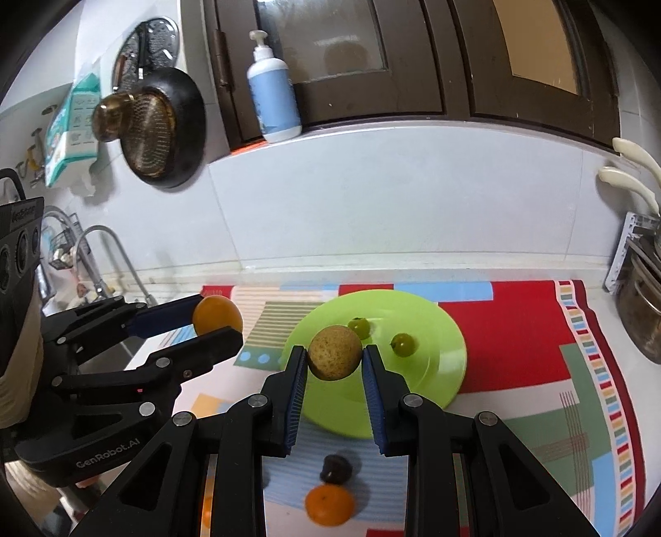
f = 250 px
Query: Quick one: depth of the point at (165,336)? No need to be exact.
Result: Approximately 37 cm
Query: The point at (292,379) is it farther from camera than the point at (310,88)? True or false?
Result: False
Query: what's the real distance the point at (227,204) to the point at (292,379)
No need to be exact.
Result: Approximately 37 cm
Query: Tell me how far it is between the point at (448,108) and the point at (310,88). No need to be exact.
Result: Approximately 21 cm
